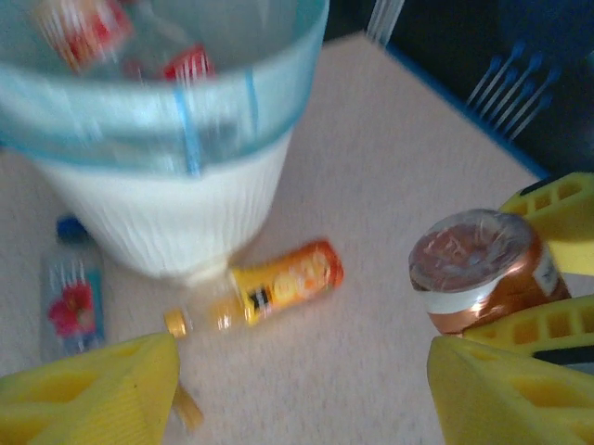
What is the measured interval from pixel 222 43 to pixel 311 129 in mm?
275

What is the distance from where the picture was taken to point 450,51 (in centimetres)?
70.2

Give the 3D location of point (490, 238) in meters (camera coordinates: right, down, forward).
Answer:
(0.085, 0.007, 0.158)

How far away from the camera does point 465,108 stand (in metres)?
0.717

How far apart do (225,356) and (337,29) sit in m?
0.657

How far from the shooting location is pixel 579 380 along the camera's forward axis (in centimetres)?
6.6

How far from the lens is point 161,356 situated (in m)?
0.083

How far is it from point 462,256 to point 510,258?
20 millimetres

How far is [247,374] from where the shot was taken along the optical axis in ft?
1.290

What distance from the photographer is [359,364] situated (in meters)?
0.418

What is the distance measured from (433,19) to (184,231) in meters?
0.667

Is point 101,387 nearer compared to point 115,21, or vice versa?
point 101,387

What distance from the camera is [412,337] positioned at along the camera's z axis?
0.445 metres

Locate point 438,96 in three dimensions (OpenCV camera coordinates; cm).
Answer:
(28.2, -25.0, 71.6)

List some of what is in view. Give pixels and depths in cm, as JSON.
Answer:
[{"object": "bin", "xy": [167, 186], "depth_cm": 23.6}, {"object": "orange-and-yellow bottle", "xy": [277, 284], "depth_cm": 39.2}, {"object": "pink label", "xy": [72, 297], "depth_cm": 35.2}]

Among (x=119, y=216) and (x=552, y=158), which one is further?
(x=552, y=158)

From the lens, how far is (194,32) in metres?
0.360

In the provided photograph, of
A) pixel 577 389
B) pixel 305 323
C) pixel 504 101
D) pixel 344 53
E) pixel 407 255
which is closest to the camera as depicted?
pixel 577 389
